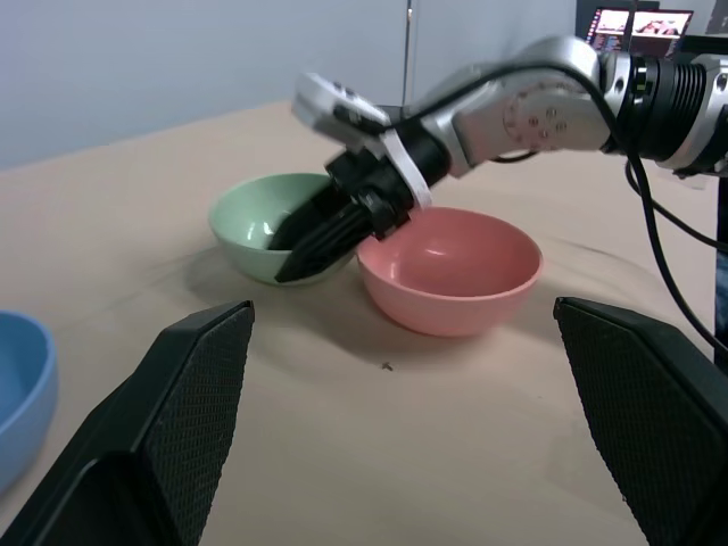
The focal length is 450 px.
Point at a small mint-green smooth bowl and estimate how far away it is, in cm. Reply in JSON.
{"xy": [246, 216], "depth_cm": 39.8}
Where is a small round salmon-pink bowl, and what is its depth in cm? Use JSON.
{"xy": [453, 273], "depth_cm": 35.5}
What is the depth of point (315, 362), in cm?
29.1
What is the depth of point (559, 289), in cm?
35.9
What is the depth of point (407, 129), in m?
0.294
